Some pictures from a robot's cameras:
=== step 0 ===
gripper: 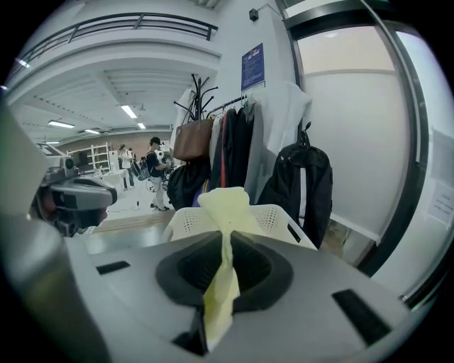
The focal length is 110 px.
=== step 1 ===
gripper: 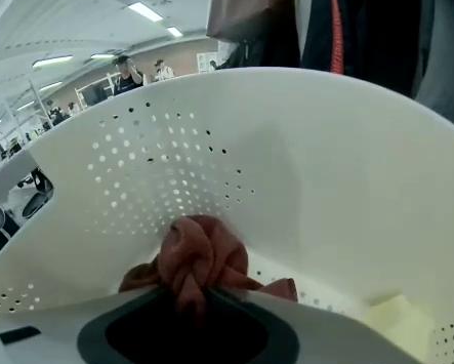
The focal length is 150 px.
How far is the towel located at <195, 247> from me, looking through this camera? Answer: approximately 9.7 centimetres
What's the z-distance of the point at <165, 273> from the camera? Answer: approximately 8.6 centimetres
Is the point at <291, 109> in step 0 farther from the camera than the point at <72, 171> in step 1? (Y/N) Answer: Y
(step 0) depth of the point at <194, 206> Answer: approximately 86.9 centimetres
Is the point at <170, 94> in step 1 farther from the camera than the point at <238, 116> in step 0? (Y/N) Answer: N
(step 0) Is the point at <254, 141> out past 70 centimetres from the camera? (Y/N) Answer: N
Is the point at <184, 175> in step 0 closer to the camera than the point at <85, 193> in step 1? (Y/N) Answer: N
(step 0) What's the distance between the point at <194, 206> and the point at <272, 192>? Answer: approximately 67.3 centimetres
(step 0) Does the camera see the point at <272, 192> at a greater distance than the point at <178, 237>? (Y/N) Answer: Y
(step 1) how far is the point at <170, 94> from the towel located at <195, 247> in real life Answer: approximately 10.2 centimetres
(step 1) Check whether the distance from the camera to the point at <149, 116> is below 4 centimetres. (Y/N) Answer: N
